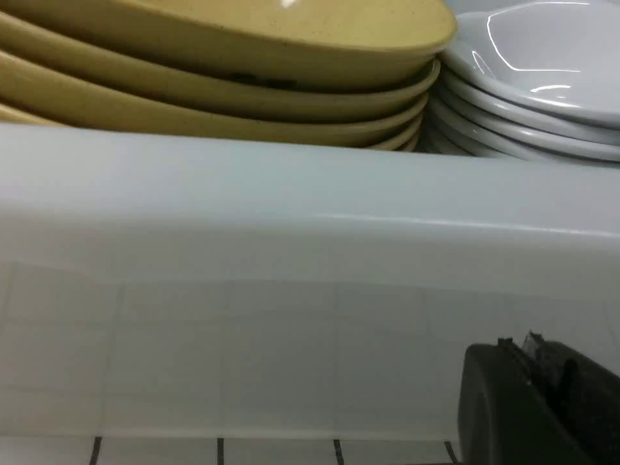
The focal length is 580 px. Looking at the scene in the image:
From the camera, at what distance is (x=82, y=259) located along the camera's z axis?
0.414 feet

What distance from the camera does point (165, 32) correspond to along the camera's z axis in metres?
0.162

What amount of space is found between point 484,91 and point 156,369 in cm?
15.8

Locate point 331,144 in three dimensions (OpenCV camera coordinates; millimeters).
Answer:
(7, -29, 193)

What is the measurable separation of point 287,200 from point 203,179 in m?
0.019

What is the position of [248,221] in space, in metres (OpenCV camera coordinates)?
(-0.013, -0.002, 0.123)

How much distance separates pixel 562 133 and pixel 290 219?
136 millimetres

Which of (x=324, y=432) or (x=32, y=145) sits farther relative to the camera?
(x=324, y=432)

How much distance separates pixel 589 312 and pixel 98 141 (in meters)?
0.126

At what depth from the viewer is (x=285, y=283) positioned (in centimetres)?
14.0

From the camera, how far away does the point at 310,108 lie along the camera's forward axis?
7.23 inches

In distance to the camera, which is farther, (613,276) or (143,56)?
(143,56)

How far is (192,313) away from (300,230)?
0.149ft

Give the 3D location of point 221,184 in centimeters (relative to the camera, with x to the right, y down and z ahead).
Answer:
(-1.9, -1.1, 12.7)

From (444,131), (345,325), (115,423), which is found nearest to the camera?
(345,325)

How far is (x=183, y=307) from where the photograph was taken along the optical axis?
5.91 inches

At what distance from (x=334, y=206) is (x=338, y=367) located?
6.5 cm

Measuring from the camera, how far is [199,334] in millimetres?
157

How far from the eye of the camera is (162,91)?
17.2cm

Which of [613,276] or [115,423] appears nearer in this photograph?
[613,276]

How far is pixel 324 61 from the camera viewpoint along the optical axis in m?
0.178

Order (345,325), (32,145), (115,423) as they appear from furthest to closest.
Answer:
1. (115,423)
2. (345,325)
3. (32,145)

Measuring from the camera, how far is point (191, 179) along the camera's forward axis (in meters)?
0.127
